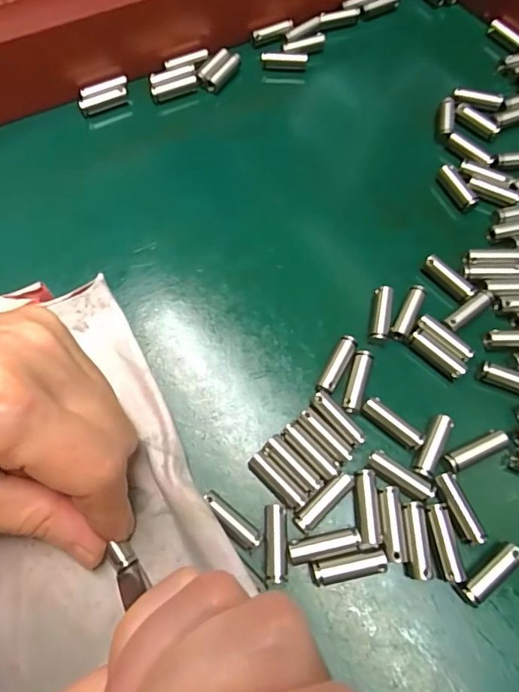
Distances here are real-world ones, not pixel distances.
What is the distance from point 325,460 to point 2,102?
0.231 m

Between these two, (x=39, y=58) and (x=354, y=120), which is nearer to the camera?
(x=39, y=58)

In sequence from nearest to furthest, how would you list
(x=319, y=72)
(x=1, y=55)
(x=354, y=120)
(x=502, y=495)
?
(x=1, y=55), (x=502, y=495), (x=319, y=72), (x=354, y=120)

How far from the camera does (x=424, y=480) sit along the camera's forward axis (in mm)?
162

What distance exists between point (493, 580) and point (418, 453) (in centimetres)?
4.5

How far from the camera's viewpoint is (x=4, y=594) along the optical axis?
145 millimetres

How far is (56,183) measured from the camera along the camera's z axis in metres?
0.269

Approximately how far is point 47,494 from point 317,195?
417 mm

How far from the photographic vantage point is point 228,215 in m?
0.504

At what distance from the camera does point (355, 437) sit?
6.57 inches

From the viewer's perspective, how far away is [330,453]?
0.543 feet

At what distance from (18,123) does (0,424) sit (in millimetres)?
195

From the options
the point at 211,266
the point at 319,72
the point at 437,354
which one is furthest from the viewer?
the point at 211,266

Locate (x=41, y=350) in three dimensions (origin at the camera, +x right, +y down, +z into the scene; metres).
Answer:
(-0.060, 0.001, 0.124)

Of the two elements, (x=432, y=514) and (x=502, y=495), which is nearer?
(x=432, y=514)

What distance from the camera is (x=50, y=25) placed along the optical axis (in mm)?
208

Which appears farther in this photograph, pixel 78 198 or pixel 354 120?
pixel 354 120

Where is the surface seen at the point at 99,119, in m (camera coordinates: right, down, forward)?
(-0.085, -0.121, 0.241)

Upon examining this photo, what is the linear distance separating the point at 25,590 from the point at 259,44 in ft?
0.937

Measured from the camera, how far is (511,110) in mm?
232

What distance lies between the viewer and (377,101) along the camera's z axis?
0.389 meters

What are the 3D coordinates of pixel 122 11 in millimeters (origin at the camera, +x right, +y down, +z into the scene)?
(-66, -161, 216)

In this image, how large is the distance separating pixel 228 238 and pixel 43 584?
1.393 ft
